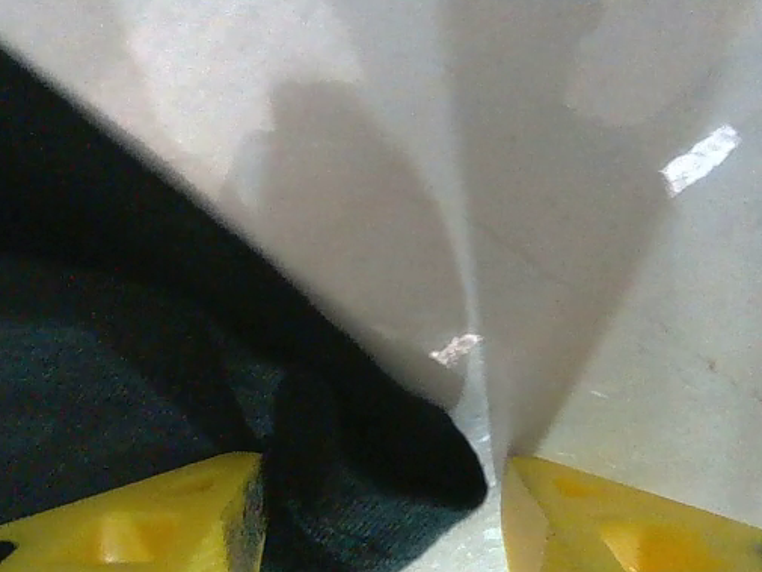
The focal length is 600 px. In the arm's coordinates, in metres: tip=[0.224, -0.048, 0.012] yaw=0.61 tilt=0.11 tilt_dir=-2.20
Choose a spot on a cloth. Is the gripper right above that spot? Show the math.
Cloth: pixel (97, 341)
Where the gripper would land: (385, 482)
Error right in the image ≈ -0.037 m
Error up in the image ≈ 0.029 m
Image right, in the arm's axes = (cos(yaw), sin(yaw)) = (cos(0.61), sin(0.61)) = (0.820, 0.573)
Image up, in the arm's axes = (-sin(yaw), cos(yaw)) = (-0.573, 0.820)
Move = error right · image right + error up · image up = -0.037 · (0.820, 0.573) + 0.029 · (-0.573, 0.820) = (-0.047, 0.003) m
Goal = tip + move = (0.224, -0.048) + (-0.047, 0.003) = (0.177, -0.045) m
Distance to move = √((-0.047)² + 0.003²) = 0.047 m
Lined up (within 0.02 m)? 0.047 ≥ 0.02, so no
